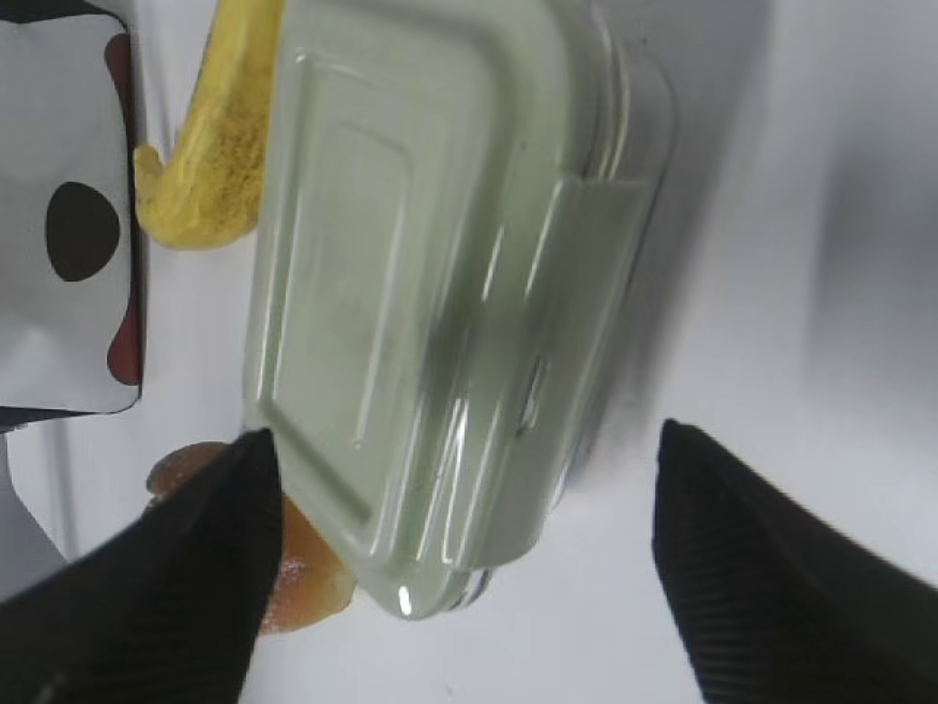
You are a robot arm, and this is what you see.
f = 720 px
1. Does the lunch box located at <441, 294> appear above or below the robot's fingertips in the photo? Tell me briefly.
The lunch box located at <441, 294> appears above the robot's fingertips in the photo.
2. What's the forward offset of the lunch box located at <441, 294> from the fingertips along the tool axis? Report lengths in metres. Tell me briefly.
Still 0.030 m.
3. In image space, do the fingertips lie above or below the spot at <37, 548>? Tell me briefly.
The fingertips appear above the spot at <37, 548> in the photo.
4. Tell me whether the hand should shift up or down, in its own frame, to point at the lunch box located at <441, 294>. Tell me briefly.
Move up.
